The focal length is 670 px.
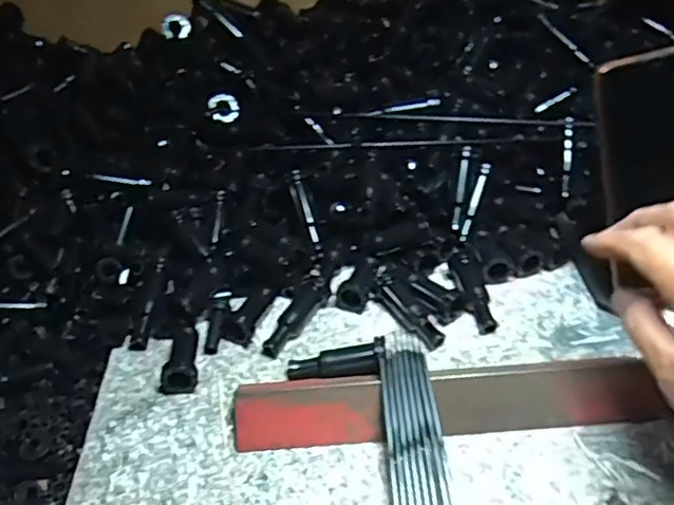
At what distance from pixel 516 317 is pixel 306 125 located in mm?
230

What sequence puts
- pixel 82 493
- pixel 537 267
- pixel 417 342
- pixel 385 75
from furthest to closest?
pixel 385 75 > pixel 537 267 > pixel 417 342 > pixel 82 493

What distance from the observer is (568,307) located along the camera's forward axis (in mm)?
491

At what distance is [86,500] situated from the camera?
386 millimetres

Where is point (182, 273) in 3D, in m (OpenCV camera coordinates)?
(-0.114, 0.015, 0.494)

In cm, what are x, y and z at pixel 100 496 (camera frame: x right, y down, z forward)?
(-13.7, 14.1, 38.8)

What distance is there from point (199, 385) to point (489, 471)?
19.4 centimetres

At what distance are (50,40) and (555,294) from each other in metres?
0.551

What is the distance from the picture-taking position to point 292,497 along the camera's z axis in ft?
1.260

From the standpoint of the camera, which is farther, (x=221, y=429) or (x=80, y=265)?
(x=80, y=265)

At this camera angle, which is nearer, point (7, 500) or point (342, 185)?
point (7, 500)

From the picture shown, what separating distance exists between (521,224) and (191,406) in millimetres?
292

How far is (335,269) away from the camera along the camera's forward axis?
20.38 inches

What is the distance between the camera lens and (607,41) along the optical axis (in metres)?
0.640

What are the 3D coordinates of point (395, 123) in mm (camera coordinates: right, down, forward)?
(49, -107, 554)

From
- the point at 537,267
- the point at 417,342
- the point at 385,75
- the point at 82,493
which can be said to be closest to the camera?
the point at 82,493

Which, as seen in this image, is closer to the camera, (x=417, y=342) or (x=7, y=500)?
(x=7, y=500)

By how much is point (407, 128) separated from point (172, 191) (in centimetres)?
19.7

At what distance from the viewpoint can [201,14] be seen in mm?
671

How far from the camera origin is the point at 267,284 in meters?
0.502

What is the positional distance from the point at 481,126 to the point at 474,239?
0.305 ft

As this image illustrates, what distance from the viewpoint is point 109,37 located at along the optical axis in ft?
2.332

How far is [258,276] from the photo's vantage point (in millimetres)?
502
